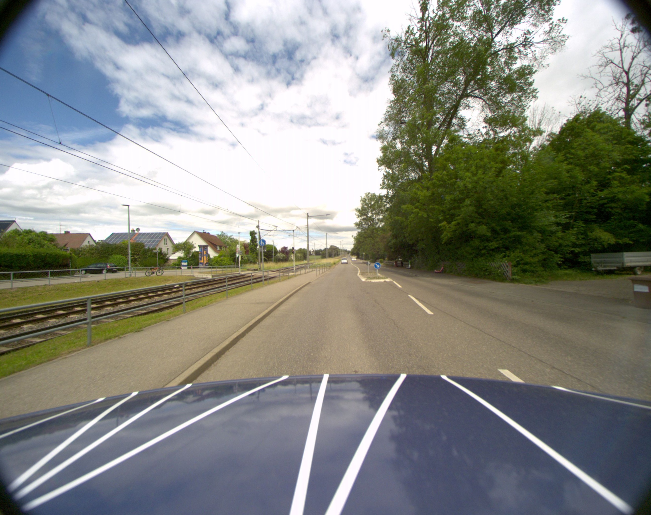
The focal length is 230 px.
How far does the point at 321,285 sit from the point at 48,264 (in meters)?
25.6

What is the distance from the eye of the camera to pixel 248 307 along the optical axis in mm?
7636

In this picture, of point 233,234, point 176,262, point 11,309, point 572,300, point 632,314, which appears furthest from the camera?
point 233,234

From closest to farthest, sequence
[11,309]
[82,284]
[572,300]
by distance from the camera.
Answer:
1. [572,300]
2. [11,309]
3. [82,284]

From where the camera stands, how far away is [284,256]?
255 feet

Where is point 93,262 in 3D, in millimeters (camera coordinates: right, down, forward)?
(-33304, 347, 32573)

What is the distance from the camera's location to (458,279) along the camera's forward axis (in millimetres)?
16031

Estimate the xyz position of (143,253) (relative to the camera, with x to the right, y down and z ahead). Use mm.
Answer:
(-27808, -1036, 34684)

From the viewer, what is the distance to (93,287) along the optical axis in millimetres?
15834

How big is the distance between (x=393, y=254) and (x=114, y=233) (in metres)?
70.9

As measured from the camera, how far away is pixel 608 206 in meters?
16.2

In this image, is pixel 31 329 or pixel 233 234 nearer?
pixel 31 329

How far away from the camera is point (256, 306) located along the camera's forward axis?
25.3 ft

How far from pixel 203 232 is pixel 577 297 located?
62.2 meters

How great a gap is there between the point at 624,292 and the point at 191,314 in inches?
664

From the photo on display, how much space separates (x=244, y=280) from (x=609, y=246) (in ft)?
94.8

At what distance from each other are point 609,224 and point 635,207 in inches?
71.8

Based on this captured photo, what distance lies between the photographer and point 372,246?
185 feet

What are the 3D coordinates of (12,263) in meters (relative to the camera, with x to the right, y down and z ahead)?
(-24.83, 0.24, 18.09)

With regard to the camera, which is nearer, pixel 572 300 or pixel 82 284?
pixel 572 300

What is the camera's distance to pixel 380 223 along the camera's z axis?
184 feet

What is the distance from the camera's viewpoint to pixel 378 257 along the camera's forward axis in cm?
5736
